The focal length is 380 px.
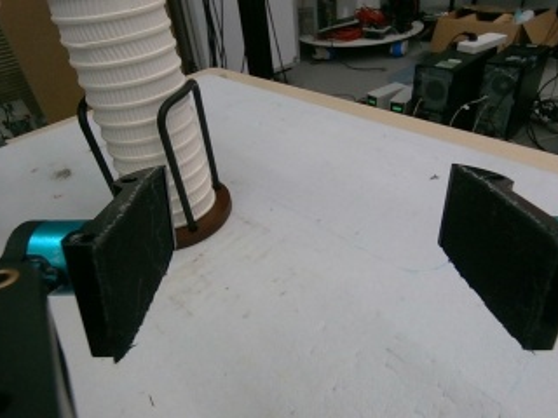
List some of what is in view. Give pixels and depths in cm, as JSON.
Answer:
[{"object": "holder", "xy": [204, 216], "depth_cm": 34.6}]

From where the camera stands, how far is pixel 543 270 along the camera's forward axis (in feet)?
0.247

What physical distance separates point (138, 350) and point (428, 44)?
133.04 inches

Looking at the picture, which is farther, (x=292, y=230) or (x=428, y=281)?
(x=292, y=230)

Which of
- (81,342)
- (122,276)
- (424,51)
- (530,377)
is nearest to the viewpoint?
(122,276)

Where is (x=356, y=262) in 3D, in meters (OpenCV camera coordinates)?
(0.061, 0.042, 0.297)

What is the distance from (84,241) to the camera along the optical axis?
72 millimetres

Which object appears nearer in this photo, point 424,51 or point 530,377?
point 530,377

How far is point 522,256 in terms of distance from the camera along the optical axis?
0.267 feet

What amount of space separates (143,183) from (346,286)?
0.692ft

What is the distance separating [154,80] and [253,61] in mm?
1311

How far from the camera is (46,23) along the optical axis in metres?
1.590

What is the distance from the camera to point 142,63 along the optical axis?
26.0 cm

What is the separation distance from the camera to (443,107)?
1535 mm

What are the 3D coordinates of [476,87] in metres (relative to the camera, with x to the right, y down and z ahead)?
(0.843, -0.517, 1.609)

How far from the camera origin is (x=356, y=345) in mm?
238

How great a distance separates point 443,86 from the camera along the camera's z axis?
4.909ft

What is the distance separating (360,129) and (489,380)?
33.4cm
